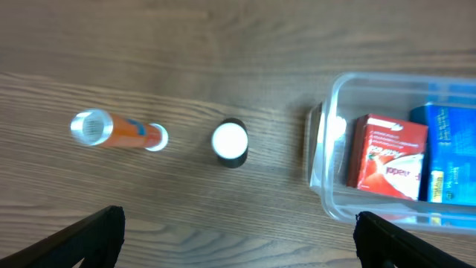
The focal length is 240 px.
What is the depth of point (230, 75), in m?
0.32
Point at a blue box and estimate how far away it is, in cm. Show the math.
Pixel: (448, 172)
Endpoints: (443, 106), (443, 202)
Apparent span = 202 - 106 = 96 px
True span ≈ 11.0 cm
Depth = focal length · true span / apparent span = 240 · 11.0 / 96 = 27.5 cm
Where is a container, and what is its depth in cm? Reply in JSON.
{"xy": [332, 115], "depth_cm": 21.4}
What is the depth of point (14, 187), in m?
0.31
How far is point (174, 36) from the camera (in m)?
0.32
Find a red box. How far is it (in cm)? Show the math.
Pixel: (389, 146)
Endpoints: (381, 193), (393, 119)
Apparent span = √((393 - 381)² + (193 - 119)²) = 75 px
True span ≈ 8.6 cm
Depth = focal length · true span / apparent span = 240 · 8.6 / 75 = 27.5 cm
